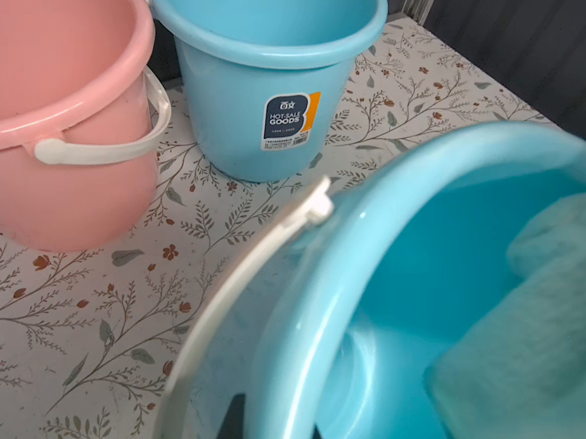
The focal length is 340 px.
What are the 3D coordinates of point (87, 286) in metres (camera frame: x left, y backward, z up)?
(0.203, -0.317, -0.062)

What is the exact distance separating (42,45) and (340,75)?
28.4 cm

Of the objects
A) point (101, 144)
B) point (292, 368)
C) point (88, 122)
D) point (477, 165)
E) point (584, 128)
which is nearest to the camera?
point (292, 368)

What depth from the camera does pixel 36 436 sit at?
0.822 ft

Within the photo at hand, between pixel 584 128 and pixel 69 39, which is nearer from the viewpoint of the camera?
pixel 69 39

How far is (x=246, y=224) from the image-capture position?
0.382 meters

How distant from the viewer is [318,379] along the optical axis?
67mm

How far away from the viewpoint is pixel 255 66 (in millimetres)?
259

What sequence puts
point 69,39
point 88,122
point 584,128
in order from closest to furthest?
1. point 88,122
2. point 69,39
3. point 584,128

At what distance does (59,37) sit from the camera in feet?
0.995

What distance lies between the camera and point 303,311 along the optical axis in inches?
2.79

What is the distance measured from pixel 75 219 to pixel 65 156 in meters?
0.103

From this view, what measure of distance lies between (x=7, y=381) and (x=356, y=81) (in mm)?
558

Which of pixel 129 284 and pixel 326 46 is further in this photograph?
pixel 129 284

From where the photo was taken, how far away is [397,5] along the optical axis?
0.705 metres

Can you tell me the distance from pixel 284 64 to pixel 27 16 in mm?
241

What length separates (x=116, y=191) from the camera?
287 millimetres

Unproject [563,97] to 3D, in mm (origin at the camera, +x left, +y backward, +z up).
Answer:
(-442, -598, 189)

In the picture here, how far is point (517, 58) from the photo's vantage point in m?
0.630

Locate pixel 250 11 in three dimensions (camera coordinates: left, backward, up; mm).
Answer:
(51, -394, 228)

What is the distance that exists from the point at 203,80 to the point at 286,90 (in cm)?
7.7

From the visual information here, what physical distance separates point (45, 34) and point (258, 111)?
0.697 ft
